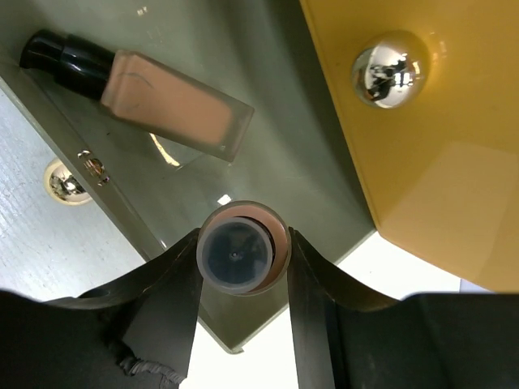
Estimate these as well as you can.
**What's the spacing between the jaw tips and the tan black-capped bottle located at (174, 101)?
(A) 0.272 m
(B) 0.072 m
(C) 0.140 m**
(B)

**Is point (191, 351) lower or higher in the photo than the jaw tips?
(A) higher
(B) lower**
(B)

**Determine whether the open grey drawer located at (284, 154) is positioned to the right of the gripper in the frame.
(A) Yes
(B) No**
(A)

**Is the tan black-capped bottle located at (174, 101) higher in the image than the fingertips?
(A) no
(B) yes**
(B)

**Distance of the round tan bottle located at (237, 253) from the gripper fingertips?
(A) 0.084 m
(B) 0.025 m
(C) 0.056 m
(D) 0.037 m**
(D)

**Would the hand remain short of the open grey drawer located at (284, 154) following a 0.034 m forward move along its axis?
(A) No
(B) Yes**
(B)

